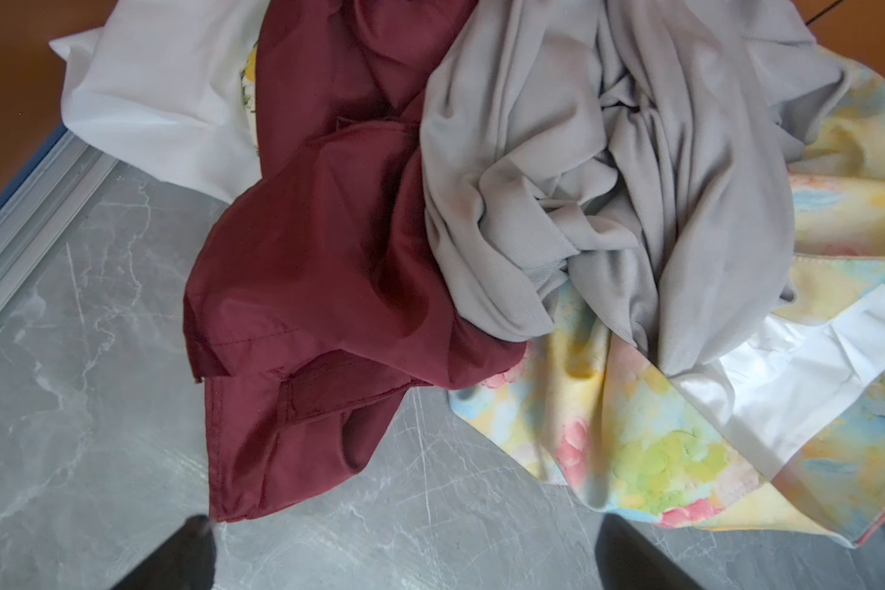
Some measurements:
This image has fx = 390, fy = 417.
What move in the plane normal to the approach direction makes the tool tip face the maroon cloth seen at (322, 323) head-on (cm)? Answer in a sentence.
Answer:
For the TCP to aim directly at the maroon cloth, the required in-plane correction is 3.6 cm to the left and 0.8 cm up.
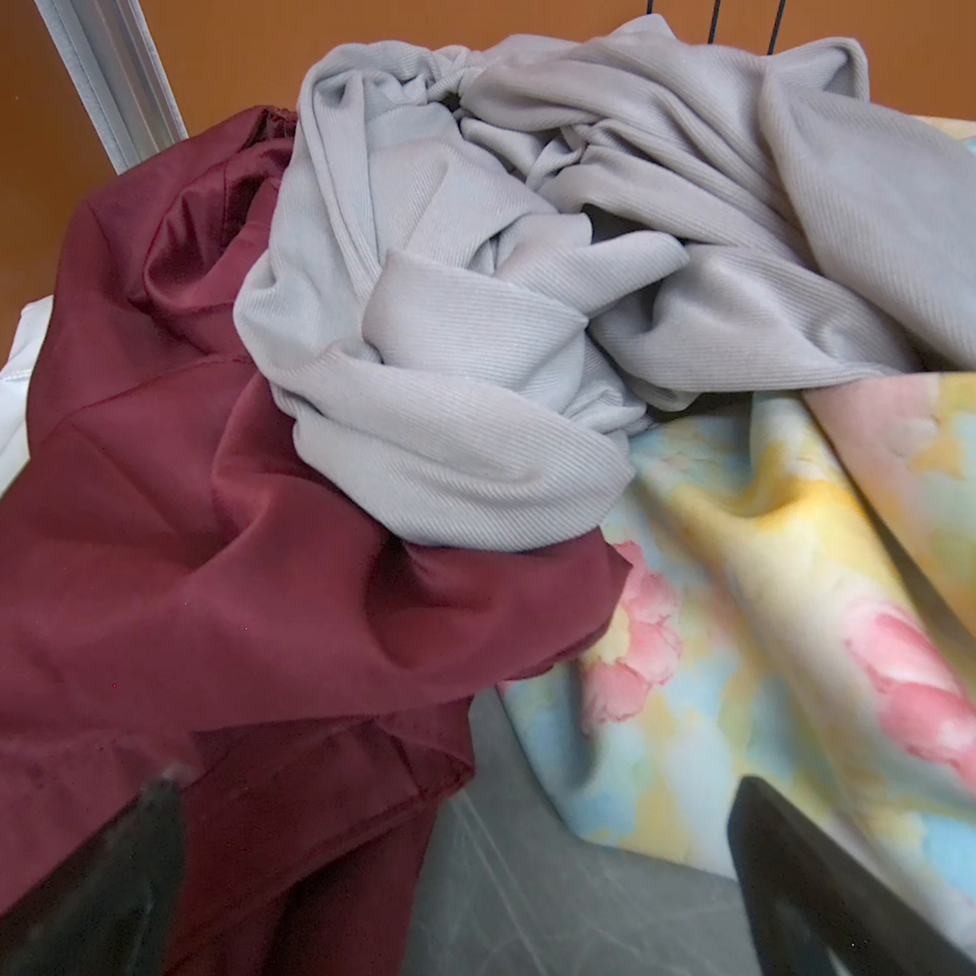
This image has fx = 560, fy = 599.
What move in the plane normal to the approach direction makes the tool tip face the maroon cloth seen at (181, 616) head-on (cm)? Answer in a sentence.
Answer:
For the TCP to aim directly at the maroon cloth, the required in-plane correction is 4.3 cm to the left and 3.2 cm up.
